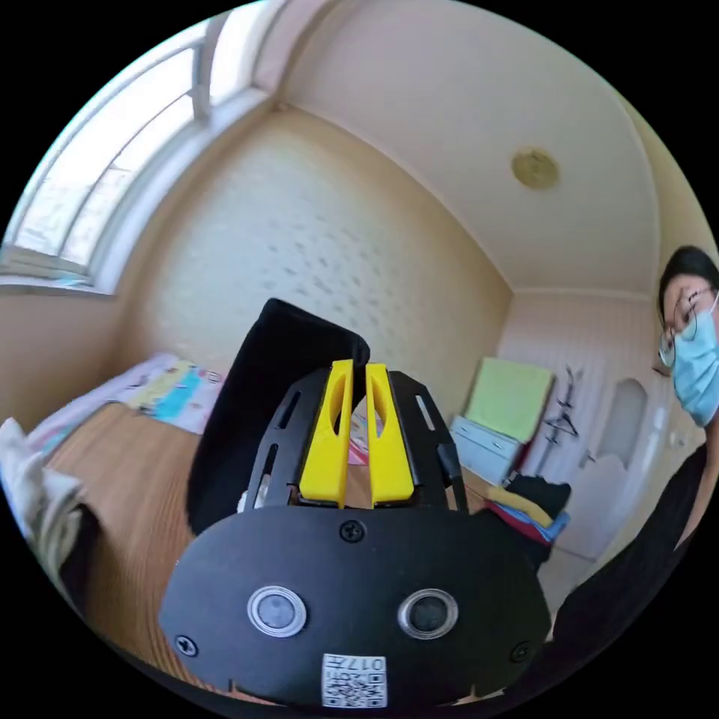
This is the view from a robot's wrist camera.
Point (517, 425) has a depth from the camera of 1.84 metres.
Measured from the camera, the closer of point (503, 290) and point (322, 217) is point (322, 217).
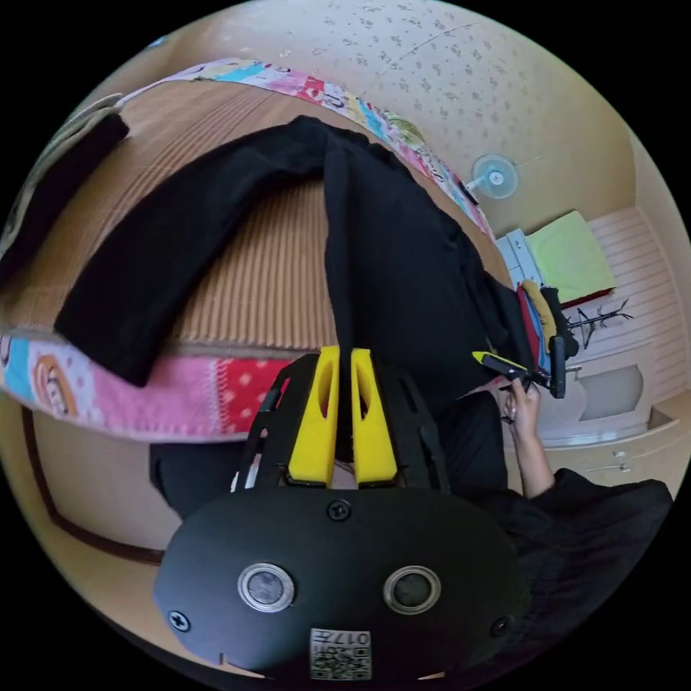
Point (220, 399) has a depth from the camera of 0.14 metres.
Measured from the camera, the closer of point (319, 201) and point (489, 424) is point (319, 201).
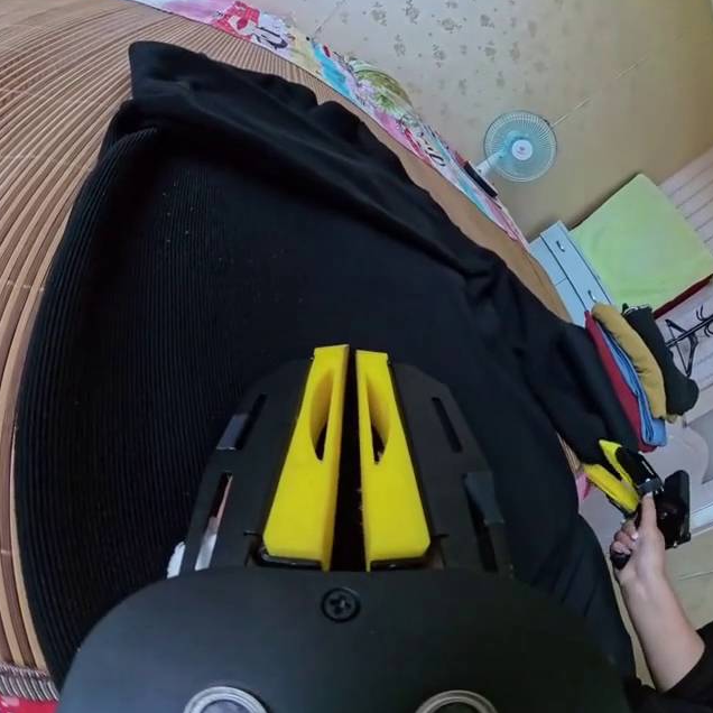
Point (581, 145) has a depth from the camera of 1.34 metres.
Measured from the camera, the closer of point (598, 138) and point (514, 141) is point (514, 141).
